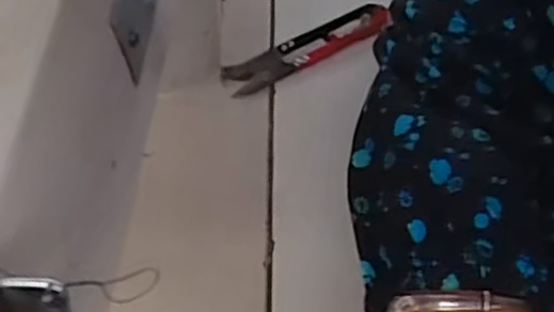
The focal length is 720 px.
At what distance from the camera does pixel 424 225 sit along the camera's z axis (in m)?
0.289

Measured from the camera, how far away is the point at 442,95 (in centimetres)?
31.6

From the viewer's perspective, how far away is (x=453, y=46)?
33.0 cm

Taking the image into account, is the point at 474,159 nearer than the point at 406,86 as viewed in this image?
Yes

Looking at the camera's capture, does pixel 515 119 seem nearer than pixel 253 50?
Yes

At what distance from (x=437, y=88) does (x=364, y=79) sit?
0.302ft

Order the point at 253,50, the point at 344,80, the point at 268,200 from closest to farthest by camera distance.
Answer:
the point at 268,200
the point at 344,80
the point at 253,50

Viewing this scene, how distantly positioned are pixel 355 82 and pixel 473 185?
0.140 meters

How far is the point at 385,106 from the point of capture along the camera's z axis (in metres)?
0.324

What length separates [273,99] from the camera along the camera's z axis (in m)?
0.402

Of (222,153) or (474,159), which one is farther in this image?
(222,153)

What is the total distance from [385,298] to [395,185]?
1.81 inches

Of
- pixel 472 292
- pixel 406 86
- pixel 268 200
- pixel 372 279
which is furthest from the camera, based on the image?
pixel 268 200

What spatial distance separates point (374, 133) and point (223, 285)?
0.102 m

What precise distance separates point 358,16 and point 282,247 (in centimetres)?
16.1

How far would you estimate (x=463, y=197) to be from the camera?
0.928ft

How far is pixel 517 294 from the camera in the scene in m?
0.273

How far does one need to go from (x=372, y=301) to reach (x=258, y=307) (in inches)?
2.55

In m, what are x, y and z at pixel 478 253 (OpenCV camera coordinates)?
(0.077, 0.037, 0.278)

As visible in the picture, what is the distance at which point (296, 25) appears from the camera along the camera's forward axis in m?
0.479

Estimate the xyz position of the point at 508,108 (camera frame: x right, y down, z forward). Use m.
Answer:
(0.098, -0.020, 0.307)

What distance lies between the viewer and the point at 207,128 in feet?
1.276

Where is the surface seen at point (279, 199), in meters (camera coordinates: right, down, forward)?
(0.001, 0.022, 0.366)
